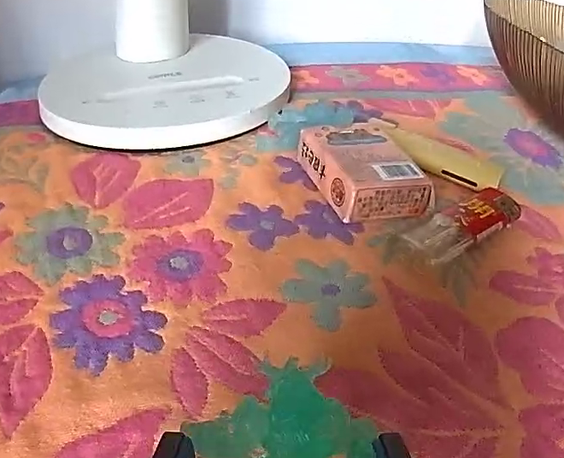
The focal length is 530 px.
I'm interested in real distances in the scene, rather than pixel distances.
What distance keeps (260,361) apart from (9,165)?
0.177m

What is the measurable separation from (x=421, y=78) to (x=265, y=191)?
19.9 cm

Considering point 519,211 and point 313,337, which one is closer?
point 313,337

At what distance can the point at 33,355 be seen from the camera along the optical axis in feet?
0.514

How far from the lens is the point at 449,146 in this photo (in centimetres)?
27.0

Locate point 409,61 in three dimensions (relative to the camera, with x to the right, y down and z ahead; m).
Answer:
(0.100, -0.136, 0.397)

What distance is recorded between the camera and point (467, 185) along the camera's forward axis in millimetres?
257

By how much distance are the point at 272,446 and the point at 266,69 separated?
0.811ft

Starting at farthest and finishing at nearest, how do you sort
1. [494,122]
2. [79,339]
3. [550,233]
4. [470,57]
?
[470,57] > [494,122] > [550,233] > [79,339]

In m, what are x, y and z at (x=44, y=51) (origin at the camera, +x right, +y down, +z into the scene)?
(-0.187, -0.148, 0.376)

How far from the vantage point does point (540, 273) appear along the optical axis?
0.690 ft

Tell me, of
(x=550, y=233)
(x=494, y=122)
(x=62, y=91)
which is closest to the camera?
(x=550, y=233)

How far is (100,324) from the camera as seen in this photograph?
0.560 feet

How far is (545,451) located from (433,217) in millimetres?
121

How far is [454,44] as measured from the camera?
0.514 meters

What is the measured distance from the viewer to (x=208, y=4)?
41.0cm

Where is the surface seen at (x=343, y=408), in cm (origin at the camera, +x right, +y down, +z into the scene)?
(1.9, 5.4, 15.1)

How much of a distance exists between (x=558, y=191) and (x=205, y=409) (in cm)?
23.1

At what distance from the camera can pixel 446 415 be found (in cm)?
15.0

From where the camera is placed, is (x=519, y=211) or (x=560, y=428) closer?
(x=560, y=428)

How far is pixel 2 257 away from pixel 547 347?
217 millimetres

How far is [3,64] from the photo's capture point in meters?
0.368

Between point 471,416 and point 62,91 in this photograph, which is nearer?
point 471,416
